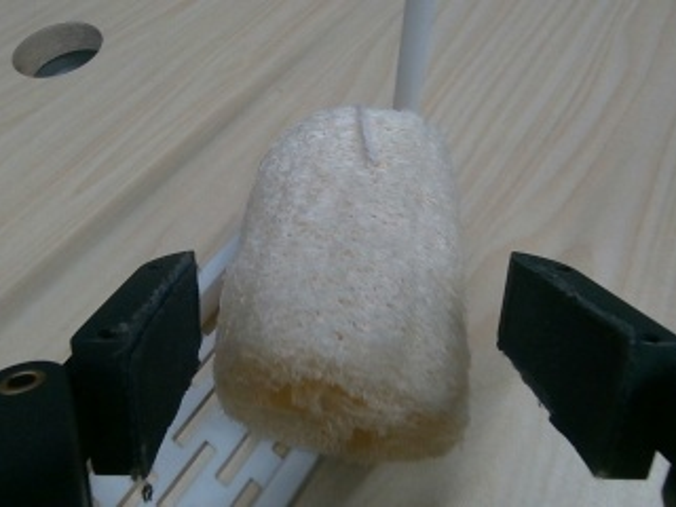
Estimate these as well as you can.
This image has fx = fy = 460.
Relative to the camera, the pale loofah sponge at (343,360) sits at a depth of 9 centimeters.
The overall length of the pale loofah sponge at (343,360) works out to 9 centimeters.
